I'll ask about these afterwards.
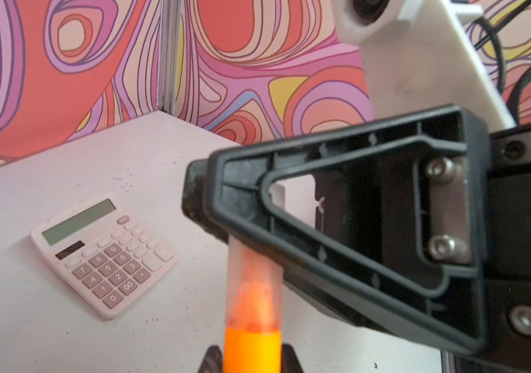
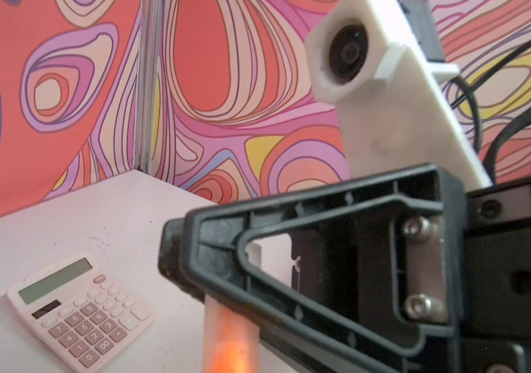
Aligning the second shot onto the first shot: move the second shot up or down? up
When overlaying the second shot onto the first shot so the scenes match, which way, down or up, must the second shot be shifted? up
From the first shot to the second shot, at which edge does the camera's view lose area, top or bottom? bottom
